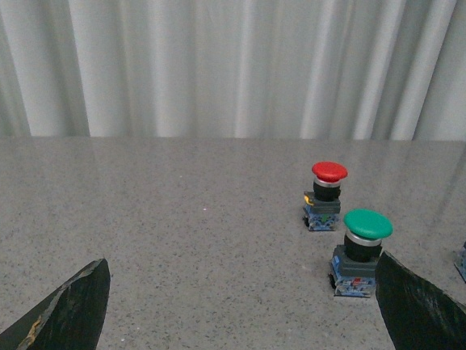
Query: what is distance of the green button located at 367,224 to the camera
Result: 26.8 cm
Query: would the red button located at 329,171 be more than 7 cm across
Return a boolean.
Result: false
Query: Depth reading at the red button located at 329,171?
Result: 35.3 cm
